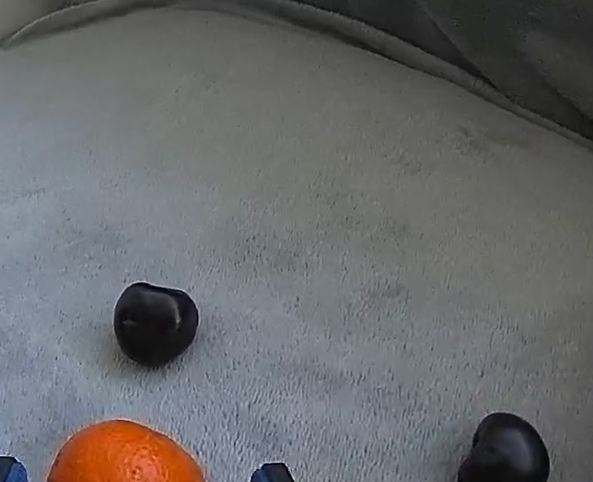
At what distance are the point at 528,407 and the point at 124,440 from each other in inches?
4.42

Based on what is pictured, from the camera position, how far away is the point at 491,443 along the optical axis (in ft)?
0.419

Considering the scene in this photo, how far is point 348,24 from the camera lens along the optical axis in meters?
0.300

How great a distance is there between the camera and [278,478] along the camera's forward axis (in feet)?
0.342

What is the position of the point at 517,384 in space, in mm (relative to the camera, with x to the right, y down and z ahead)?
(68, 38, 156)

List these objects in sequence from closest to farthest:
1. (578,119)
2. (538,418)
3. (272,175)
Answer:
(538,418), (272,175), (578,119)

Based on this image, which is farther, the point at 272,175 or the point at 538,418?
the point at 272,175

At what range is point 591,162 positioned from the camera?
0.228m

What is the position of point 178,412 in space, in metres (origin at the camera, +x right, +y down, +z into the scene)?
(-0.032, 0.048, 0.151)

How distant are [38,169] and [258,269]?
0.390ft

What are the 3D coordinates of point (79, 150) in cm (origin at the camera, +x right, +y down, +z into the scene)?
(-9.5, -4.3, 24.1)

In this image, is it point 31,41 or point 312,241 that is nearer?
point 312,241

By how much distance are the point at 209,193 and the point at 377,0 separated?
0.493ft

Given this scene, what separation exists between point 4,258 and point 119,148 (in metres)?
0.073

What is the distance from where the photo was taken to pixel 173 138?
24.2cm

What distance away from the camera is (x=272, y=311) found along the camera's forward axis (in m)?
0.176

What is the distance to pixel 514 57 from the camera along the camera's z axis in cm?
24.9

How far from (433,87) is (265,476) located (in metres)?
0.213

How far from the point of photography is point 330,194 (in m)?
0.212

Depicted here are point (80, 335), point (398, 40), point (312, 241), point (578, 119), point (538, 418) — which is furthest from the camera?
point (398, 40)

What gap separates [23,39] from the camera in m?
0.335

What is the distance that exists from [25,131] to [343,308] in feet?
0.606
